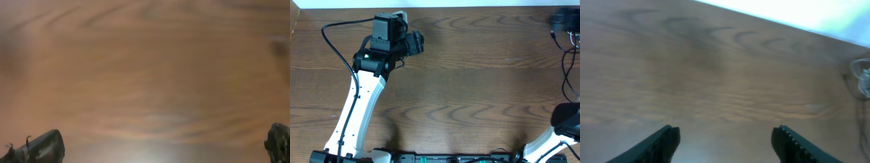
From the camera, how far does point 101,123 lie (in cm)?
42.5

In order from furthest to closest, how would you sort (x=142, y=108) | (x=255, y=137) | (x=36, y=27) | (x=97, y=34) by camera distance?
1. (x=36, y=27)
2. (x=97, y=34)
3. (x=142, y=108)
4. (x=255, y=137)

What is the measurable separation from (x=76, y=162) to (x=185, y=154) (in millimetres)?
222

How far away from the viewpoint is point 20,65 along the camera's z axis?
0.503m

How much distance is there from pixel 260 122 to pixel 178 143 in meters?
0.149

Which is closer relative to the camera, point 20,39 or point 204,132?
point 204,132

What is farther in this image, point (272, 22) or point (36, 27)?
point (36, 27)

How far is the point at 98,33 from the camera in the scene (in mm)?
456

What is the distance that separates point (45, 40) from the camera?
19.42 inches

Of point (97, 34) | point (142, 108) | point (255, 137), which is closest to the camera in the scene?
point (255, 137)

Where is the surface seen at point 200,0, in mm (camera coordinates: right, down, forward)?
(113, -164, 400)

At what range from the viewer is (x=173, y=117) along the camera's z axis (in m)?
0.386

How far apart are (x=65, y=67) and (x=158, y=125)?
0.244 metres

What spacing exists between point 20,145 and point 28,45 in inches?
9.10

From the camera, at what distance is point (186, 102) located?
1.253 feet

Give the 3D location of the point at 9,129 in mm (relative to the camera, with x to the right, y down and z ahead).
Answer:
(-305, 108, 486)

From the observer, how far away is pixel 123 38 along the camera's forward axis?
17.19 inches

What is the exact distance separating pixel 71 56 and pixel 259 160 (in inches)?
16.78

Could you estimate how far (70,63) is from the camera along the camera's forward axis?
1.528ft

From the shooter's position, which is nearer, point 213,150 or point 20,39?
point 213,150

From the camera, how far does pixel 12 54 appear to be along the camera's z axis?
515 millimetres

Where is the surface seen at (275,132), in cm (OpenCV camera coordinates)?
(5.6, 2.2, 8.5)

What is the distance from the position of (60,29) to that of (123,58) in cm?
18.0
